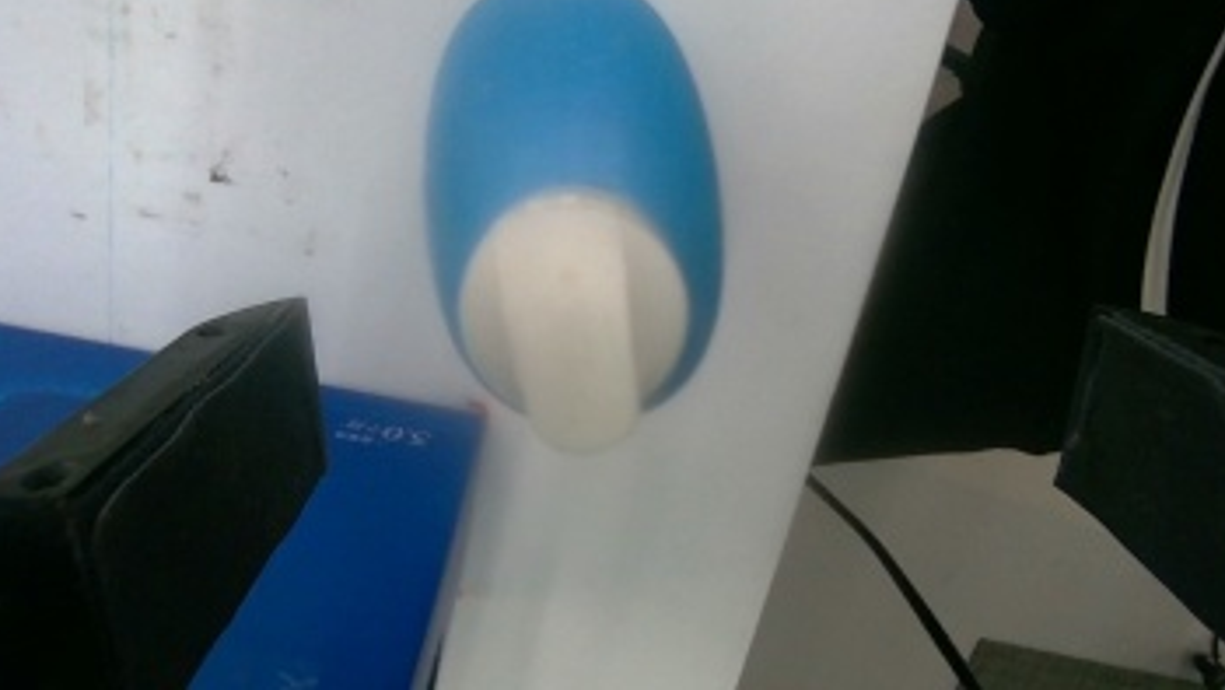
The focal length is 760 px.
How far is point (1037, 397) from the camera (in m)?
0.444
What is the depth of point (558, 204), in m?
0.108
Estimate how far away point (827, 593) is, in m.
1.094
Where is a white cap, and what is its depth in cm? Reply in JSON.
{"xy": [572, 323], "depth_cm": 10.2}
